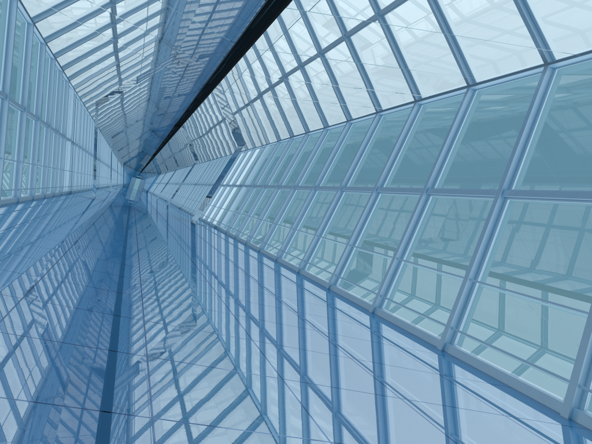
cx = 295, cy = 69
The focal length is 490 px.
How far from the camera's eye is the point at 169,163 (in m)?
53.5

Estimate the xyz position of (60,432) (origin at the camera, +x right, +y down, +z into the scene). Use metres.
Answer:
(-1.04, 1.61, 2.17)

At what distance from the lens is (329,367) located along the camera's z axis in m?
4.27

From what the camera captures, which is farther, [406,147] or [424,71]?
[406,147]

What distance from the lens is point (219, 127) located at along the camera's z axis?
1867 cm

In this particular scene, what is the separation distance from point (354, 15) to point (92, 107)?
19821 mm

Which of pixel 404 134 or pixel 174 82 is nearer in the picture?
pixel 404 134

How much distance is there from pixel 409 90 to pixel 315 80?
6.92 feet

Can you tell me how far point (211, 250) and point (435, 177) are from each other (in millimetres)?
6012

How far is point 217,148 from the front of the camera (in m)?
29.2

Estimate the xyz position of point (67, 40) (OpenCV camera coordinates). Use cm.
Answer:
(-615, -79, 1320)

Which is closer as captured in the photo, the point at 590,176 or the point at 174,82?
the point at 174,82

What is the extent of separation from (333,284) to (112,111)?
56.3ft

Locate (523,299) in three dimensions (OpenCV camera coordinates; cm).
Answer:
(1978, 2003, 4256)

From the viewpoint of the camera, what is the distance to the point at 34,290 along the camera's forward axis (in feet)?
14.4

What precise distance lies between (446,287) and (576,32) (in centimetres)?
3750

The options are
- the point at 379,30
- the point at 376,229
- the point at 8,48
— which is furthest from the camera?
the point at 376,229

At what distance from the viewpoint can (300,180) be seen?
16593 mm

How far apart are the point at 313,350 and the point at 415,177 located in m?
35.5

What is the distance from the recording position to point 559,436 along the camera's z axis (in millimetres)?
3916

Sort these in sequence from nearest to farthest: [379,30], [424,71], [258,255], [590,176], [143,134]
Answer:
[379,30], [424,71], [258,255], [143,134], [590,176]

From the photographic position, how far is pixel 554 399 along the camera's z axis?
4777 mm

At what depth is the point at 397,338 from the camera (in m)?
6.44
